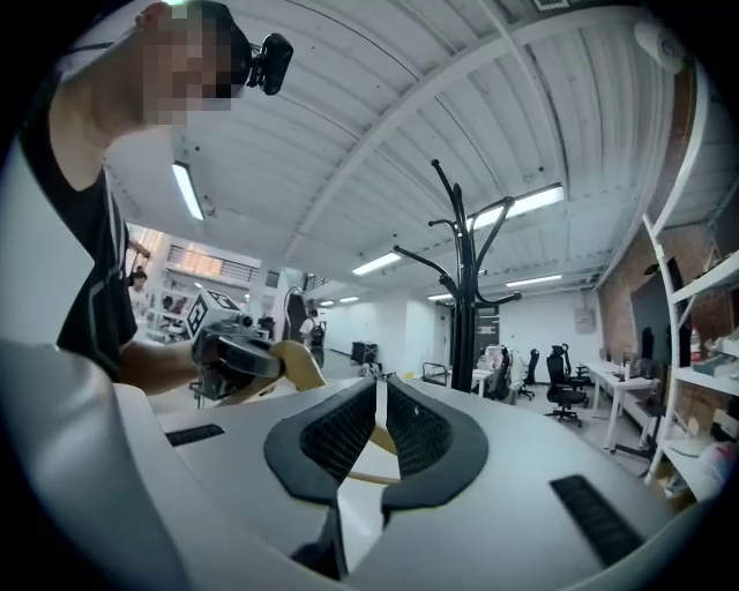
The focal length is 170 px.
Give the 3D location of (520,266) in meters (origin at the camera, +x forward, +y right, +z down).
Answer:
(3.247, 3.241, -0.646)

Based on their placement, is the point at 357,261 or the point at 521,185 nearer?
the point at 521,185

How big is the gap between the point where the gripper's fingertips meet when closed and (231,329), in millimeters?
213

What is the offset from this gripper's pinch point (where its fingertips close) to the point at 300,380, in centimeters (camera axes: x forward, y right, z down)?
(6.3, -7.5, 4.1)

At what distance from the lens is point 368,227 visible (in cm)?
277.0

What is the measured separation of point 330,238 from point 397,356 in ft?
11.59

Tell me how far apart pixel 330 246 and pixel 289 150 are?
206.7 cm

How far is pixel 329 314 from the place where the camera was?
6621 millimetres

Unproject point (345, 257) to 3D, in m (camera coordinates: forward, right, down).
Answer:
(3.874, -0.698, -0.835)

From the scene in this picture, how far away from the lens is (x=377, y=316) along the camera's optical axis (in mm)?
5402

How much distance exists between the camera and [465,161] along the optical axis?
1350 millimetres

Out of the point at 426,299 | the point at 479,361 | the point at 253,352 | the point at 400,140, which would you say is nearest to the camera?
the point at 253,352

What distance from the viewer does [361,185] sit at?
73.72 inches

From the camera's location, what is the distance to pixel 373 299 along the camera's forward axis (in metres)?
5.57

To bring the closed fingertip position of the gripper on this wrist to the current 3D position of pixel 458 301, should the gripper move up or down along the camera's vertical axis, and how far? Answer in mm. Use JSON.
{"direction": "up", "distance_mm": 35}

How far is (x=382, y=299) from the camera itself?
211.02 inches

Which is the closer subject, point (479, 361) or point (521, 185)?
point (521, 185)

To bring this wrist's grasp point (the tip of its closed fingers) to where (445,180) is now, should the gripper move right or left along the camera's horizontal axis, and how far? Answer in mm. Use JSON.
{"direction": "right", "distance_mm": 194}

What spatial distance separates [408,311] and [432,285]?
42.42 inches

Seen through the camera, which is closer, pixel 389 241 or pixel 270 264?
pixel 389 241

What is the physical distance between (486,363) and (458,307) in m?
3.27

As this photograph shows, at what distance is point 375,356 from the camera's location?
5.27m

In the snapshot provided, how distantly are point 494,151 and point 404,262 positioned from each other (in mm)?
2548

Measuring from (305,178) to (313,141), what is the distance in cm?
54.0

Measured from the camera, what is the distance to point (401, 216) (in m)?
2.39

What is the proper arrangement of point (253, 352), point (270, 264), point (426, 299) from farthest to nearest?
point (426, 299), point (270, 264), point (253, 352)

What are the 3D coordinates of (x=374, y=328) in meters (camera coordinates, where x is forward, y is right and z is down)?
(5.387, -0.056, 1.064)
